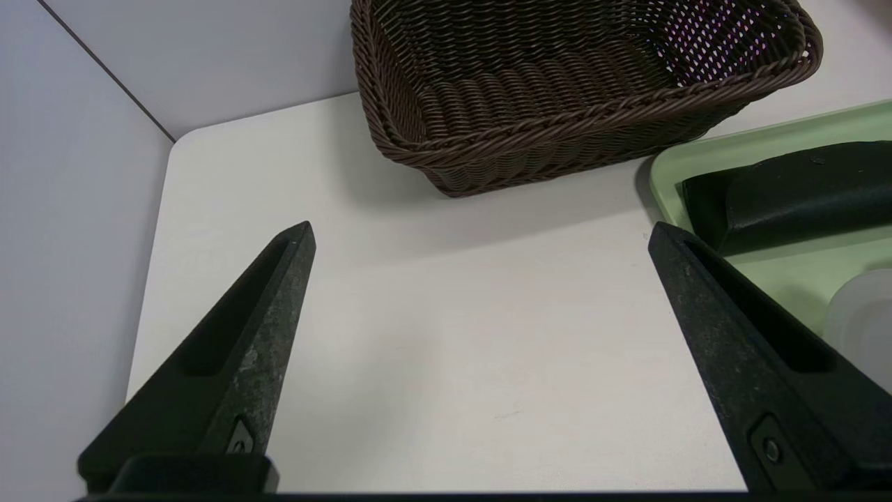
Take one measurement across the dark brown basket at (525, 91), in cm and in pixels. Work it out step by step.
Physical size ≈ 26.4 cm
Edge pixels: (362, 98), (760, 98)
Size in pixels = 760 − 362 = 398 px
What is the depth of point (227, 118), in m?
0.466
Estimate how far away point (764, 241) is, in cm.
30.5
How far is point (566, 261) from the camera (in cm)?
34.1
